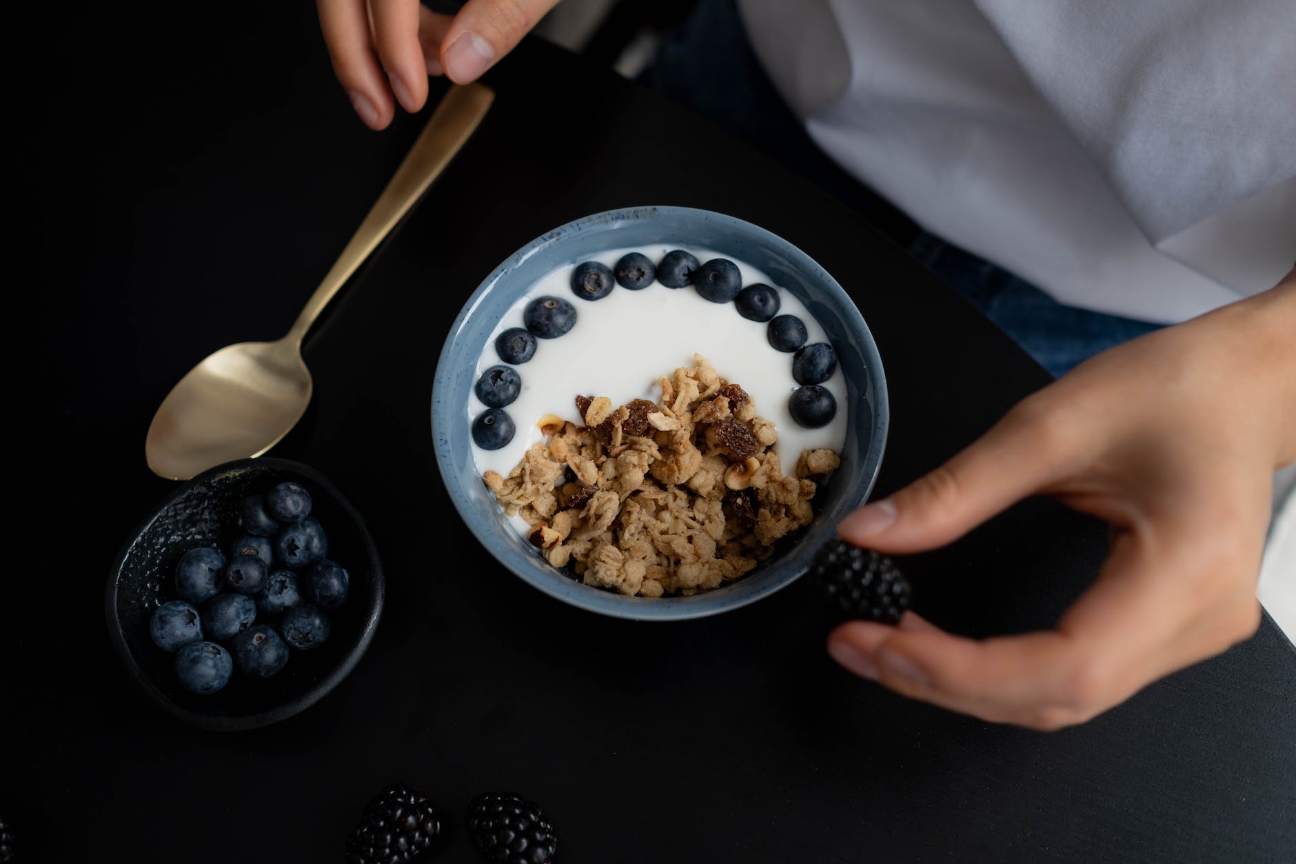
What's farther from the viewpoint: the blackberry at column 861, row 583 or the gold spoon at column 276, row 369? The gold spoon.
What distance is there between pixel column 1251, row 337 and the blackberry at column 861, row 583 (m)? Approximately 0.142 metres.
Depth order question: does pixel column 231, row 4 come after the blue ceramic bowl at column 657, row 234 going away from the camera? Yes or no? Yes.
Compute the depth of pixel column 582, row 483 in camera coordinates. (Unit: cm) Approximately 38.6 centimetres.
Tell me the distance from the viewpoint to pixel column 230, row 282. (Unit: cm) Approximately 45.1 centimetres.
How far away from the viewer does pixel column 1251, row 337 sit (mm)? Approximately 347 millimetres.
